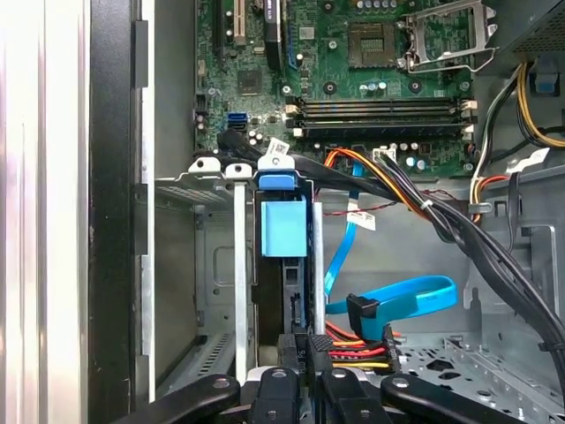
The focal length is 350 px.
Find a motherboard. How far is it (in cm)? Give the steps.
Location: (309, 74)
Edge pixels: (197, 89), (472, 89)
Size in pixels = 472 - 197 = 275 px
True size: about 24.3 cm
Distance from the camera = focal length * true size / size in pixels = 350 * 24.3 / 275 = 30.9 cm
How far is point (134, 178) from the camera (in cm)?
15.5
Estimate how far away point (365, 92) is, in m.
0.307
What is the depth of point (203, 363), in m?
0.229
